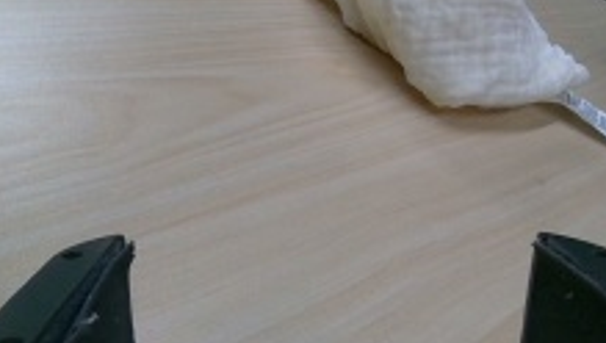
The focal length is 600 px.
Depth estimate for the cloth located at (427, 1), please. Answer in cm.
It's about 30.7 cm away.
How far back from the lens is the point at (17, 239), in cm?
It's about 16.9 cm away.
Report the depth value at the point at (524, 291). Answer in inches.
Close to 9.3 in.
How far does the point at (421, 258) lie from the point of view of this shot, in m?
I'd say 0.230 m.
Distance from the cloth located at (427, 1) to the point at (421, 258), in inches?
Straight line: 5.5 in.
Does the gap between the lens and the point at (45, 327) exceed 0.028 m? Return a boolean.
True
